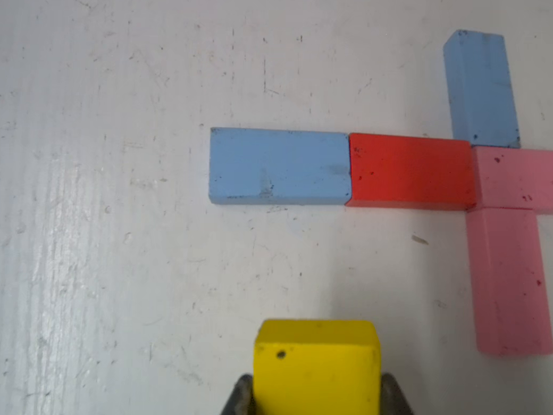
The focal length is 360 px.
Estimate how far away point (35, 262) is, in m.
0.14
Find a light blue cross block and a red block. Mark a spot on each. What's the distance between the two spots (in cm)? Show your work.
Light blue cross block: at (268, 167), depth ≈ 15.2 cm
Red block: at (406, 172), depth ≈ 16.4 cm
Gap in the image plane ≈ 6.2 cm
Depth gap = 16.4 - 15.2 = 1.2 cm
Straight-line distance = sqrt(gap in the image plane^2 + depth gap^2) = sqrt(6.2^2 + 1.2^2) = 6.3 cm
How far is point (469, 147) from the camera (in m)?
0.17
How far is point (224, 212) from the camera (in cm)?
15.9
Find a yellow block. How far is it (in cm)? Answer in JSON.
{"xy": [317, 358], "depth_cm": 8.4}
